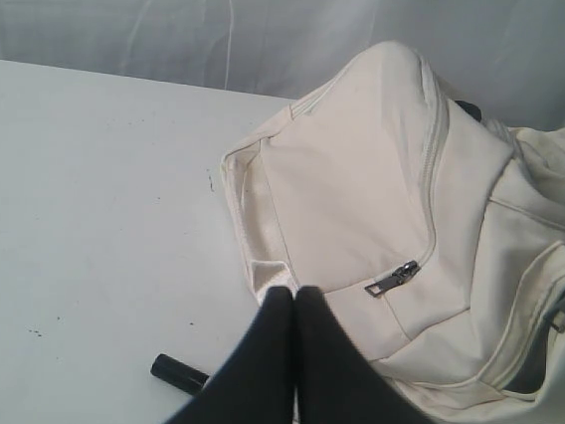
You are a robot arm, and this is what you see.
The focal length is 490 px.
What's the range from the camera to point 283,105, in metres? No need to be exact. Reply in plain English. Measured from the camera, point 283,105 is 0.70 metres away.
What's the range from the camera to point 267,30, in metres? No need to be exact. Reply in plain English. Measured from the camera, point 267,30 is 0.72 metres away.
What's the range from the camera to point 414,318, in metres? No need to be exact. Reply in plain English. Measured from the camera, point 414,318 is 0.28 metres away.
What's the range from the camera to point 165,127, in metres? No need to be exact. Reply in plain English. Measured from the camera, point 165,127 is 0.56 metres away.
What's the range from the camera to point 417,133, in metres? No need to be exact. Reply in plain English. Measured from the camera, point 417,133 is 0.30 metres away.
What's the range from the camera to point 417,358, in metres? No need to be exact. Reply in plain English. Measured from the camera, point 417,358 is 0.30 metres away.
